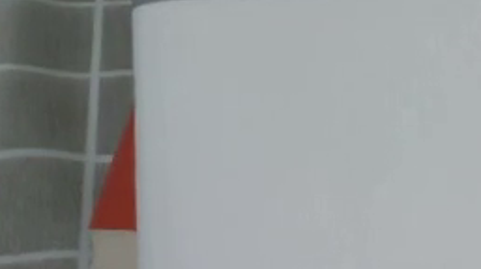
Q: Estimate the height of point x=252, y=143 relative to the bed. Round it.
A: 5 centimeters.
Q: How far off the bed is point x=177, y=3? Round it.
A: 5 centimeters.
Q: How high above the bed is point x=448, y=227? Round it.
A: 5 centimeters.
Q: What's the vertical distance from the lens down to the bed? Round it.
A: 21 centimeters.
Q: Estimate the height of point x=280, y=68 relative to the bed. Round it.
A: 5 centimeters.
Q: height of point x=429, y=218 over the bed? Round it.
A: 5 centimeters.
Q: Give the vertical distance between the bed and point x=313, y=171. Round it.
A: 5 centimeters.
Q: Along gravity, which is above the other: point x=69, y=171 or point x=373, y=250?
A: Point x=373, y=250.
